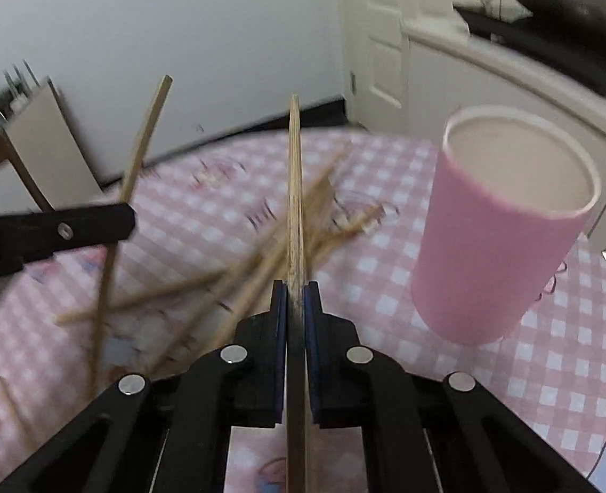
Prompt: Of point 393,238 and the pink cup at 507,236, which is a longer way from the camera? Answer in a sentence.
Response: Of point 393,238 and the pink cup at 507,236, the one sitting further away is point 393,238.

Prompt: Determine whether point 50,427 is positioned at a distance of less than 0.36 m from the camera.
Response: Yes

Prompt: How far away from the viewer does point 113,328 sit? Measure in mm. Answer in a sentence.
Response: In camera coordinates, point 113,328 has a depth of 205 mm.

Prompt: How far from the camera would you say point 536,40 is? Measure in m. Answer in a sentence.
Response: In this image, the depth of point 536,40 is roughly 0.273 m.

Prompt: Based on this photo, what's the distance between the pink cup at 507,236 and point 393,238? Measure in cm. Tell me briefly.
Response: Straight-line distance, the pink cup at 507,236 to point 393,238: 12.9 cm.

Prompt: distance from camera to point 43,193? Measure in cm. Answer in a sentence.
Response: The range from the camera to point 43,193 is 79.0 cm.

